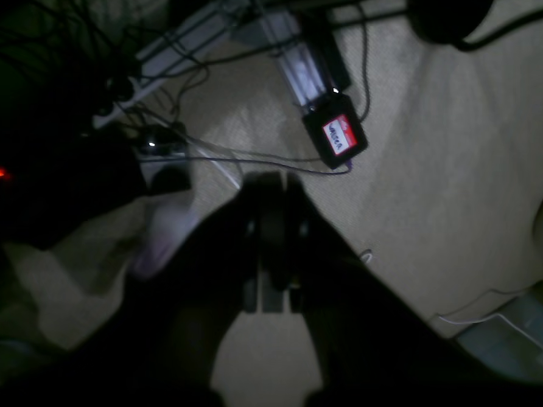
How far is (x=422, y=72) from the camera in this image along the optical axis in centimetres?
22.2

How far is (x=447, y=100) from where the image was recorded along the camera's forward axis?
0.238 metres

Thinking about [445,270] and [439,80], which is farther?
[445,270]

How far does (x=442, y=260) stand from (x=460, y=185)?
83 mm

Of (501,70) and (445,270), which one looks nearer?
(501,70)

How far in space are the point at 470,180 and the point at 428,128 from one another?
74mm

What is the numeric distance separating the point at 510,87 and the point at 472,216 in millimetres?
115

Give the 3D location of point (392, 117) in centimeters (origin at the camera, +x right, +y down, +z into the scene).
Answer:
(8.5, -6.0, 23.3)

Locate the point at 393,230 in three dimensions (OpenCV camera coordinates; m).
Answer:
(0.105, 0.024, 0.286)

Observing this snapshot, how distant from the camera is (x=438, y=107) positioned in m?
0.239

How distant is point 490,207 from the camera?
1.001 feet

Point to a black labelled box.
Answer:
(338, 137)

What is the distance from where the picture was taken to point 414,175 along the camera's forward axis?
263 mm

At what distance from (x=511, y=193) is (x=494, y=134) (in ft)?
0.239

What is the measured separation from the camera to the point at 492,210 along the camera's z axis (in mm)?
308

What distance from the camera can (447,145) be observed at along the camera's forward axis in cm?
25.7

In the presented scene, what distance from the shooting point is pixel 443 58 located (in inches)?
8.72
